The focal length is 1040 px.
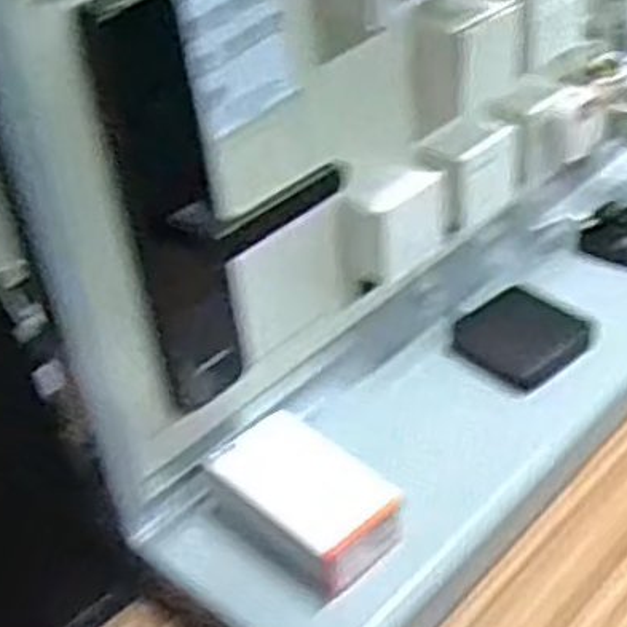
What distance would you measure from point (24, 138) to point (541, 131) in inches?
23.28

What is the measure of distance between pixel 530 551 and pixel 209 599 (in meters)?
0.288

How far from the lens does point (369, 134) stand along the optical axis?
1.026m

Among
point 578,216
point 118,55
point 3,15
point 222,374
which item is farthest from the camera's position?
point 578,216

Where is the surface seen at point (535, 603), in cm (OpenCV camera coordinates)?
(19.3, 25.2, 90.5)

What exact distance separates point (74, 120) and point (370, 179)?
38.0 centimetres

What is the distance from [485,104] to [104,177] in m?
0.483

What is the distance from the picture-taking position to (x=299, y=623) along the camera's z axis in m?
0.843

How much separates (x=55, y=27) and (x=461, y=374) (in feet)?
1.743

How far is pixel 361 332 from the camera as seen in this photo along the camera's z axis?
1.082 meters

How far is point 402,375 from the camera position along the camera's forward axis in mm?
1051

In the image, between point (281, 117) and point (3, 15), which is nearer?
point (3, 15)

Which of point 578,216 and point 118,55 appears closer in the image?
point 118,55

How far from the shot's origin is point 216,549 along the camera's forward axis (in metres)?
0.909

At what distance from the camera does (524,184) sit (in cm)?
115.5

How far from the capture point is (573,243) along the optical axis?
1206 millimetres

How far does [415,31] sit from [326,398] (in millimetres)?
379

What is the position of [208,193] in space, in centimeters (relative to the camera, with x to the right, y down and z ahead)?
(-8.4, -9.7, 84.9)

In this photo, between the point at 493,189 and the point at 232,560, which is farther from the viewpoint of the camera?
the point at 493,189

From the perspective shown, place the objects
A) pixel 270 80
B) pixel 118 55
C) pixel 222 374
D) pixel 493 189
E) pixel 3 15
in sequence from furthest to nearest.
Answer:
pixel 493 189 > pixel 222 374 > pixel 270 80 > pixel 118 55 > pixel 3 15

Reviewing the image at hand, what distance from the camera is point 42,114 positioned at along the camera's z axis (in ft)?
2.425

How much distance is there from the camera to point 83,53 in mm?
742

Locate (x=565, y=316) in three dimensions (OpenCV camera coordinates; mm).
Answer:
(267, 4, 1082)
